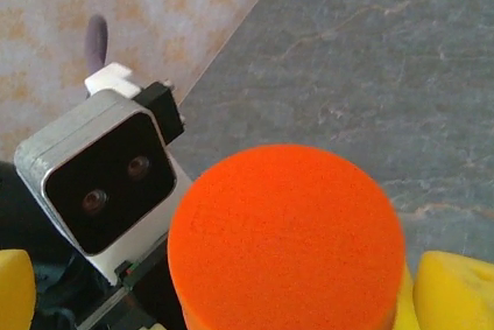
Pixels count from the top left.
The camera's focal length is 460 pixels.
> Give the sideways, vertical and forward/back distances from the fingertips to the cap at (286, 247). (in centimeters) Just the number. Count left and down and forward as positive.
(-1.2, -0.7, 0.0)
